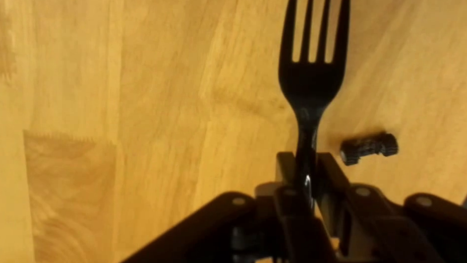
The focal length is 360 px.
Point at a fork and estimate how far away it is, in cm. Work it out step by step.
Pixel: (310, 80)
Edges: (278, 79), (340, 85)
Size in pixels = √((340 − 278)² + (85 − 79)²) = 62 px
True size ≈ 2.7 cm
Distance = focal length × true size ÷ size in pixels = 360 × 2.7 ÷ 62 = 15.7 cm
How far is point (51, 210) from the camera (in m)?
0.348
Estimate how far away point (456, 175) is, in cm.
38.4
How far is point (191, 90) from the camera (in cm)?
30.5
